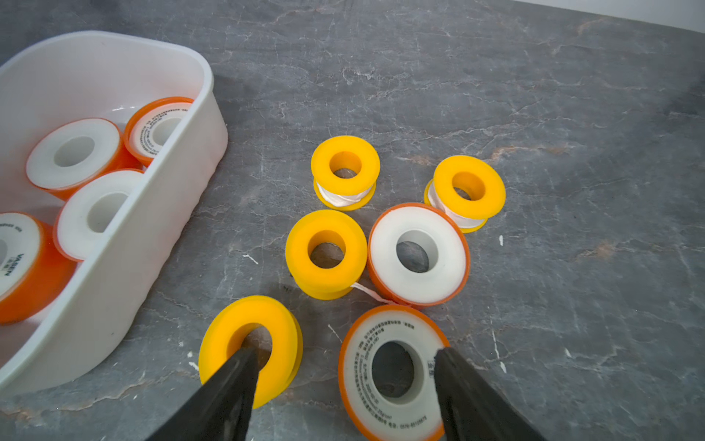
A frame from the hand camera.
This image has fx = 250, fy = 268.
Prompt: farther from the fingertips — the white storage box at (x=79, y=75) or the white-faced orange roll at (x=86, y=215)?
Response: The white storage box

Prompt: Looking at this photo, which direction (right or left) should the gripper shift to avoid the labelled orange roll at (x=152, y=123)?
Response: Right

Prompt: Which direction on screen, down or up, brings the orange-rimmed roll at (x=412, y=222) to the white storage box at (x=79, y=75)?
Response: Up

Prompt: Along the horizontal axis of the image, is the white-faced orange roll at (x=86, y=215) left or right of the orange-rimmed roll at (x=412, y=222)?
Response: Left

Prompt: Should the labelled orange roll at (x=152, y=123) go down or up in the frame in order to reach the orange-rimmed roll at (x=412, y=222)?
Response: Down

Prompt: Is 0.1 metres forward too short, in the sense that the gripper's fingertips would stop short of the labelled orange roll at (x=152, y=123)? True or false?
Response: True

